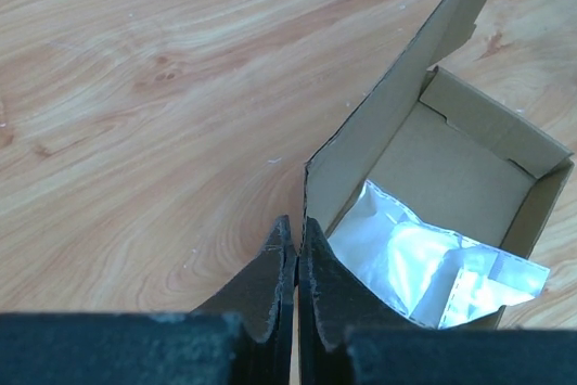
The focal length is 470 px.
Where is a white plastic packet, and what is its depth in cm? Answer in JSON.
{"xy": [444, 279], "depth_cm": 21.2}
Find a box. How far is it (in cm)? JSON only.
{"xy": [444, 146], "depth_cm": 25.4}
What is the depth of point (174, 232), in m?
0.23
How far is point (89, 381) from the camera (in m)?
0.03
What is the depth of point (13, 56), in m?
0.25
